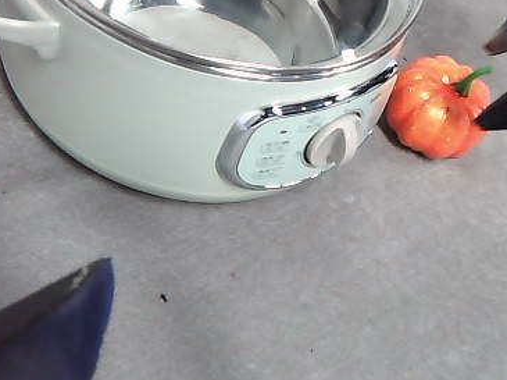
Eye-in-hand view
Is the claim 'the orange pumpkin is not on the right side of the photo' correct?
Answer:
No
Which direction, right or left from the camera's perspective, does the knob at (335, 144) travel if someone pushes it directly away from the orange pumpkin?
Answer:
Left
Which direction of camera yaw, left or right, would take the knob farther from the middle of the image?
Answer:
Left
